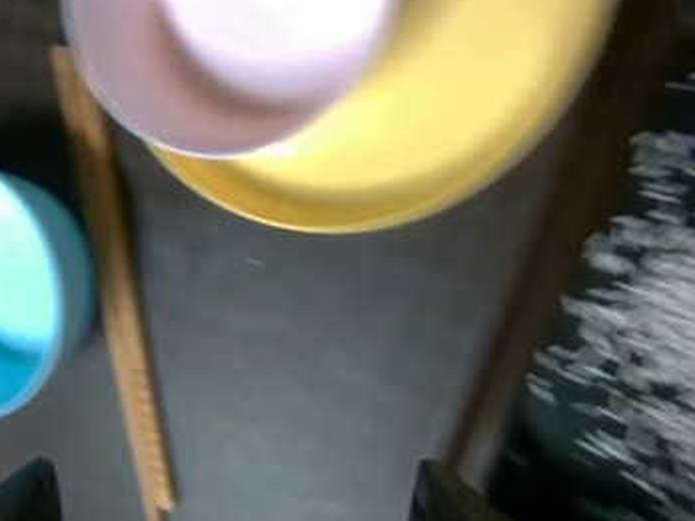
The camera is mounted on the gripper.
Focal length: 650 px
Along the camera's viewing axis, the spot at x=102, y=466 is 31.0 cm out.
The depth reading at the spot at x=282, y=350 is 28.4 cm.
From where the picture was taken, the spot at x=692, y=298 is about 25.5 cm away.
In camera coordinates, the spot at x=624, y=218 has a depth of 25.6 cm.
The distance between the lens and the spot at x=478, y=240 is 26.4 cm.
